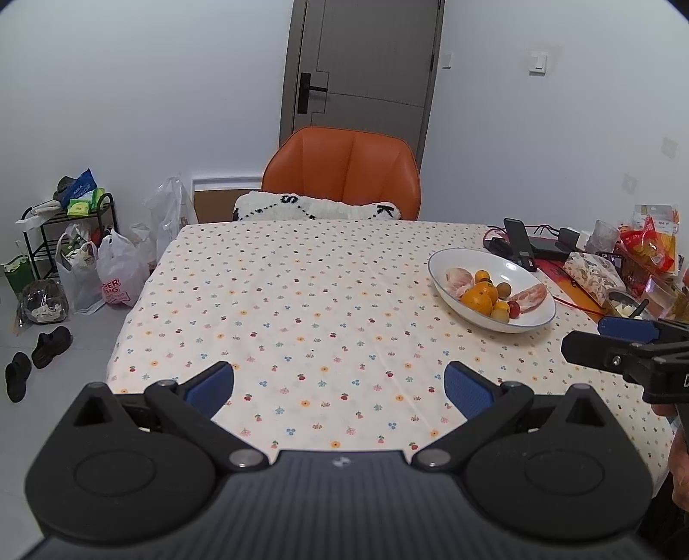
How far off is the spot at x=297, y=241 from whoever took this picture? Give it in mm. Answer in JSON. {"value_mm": 549}
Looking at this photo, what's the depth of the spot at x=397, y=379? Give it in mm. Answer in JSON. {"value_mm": 310}
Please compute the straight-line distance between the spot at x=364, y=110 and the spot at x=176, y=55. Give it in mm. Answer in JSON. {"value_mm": 1103}
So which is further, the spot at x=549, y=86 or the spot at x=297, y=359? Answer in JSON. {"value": "spot at x=549, y=86"}
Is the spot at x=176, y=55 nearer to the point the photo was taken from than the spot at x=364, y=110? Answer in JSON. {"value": true}
